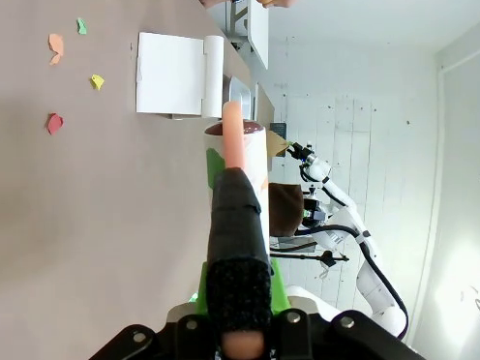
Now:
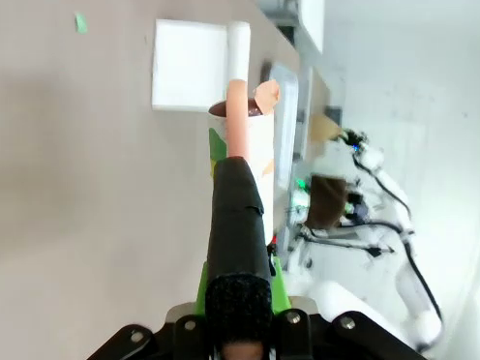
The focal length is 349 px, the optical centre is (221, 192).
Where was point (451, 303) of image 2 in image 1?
[410, 300]
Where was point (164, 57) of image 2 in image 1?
[146, 67]
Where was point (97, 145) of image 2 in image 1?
[93, 147]
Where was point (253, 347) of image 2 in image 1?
moved
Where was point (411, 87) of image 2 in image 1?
[353, 99]
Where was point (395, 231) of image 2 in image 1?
[351, 235]
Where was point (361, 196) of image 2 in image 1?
[316, 202]
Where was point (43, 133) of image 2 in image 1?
[49, 131]
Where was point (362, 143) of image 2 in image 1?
[309, 155]
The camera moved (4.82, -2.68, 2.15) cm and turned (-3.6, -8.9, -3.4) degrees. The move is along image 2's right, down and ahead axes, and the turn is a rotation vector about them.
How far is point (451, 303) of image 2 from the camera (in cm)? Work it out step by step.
In image 1: (410, 300)
Lens distortion: too large to triangulate
Depth ≈ 381.6 cm
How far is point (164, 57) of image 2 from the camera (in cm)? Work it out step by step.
In image 1: (146, 67)
Lens distortion: too large to triangulate
Depth ≈ 38.6 cm
